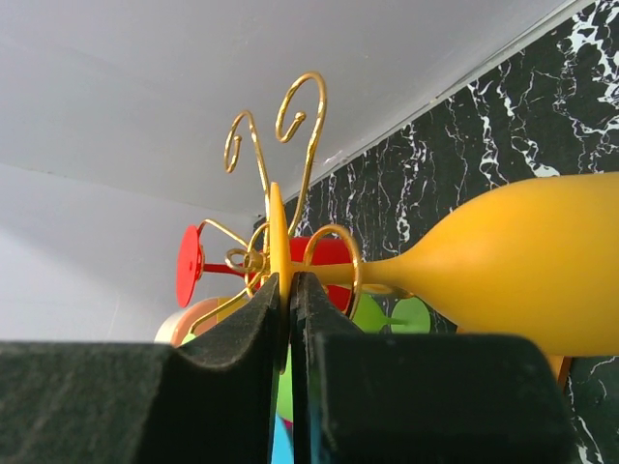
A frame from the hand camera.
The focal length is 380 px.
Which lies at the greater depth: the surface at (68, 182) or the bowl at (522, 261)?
The surface at (68, 182).
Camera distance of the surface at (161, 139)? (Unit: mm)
766 millimeters.
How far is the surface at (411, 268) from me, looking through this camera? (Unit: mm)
162 millimeters.
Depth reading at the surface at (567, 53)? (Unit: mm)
432 millimeters.
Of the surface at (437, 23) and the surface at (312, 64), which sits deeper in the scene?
The surface at (312, 64).
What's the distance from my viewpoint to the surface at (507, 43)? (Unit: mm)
498 millimeters.
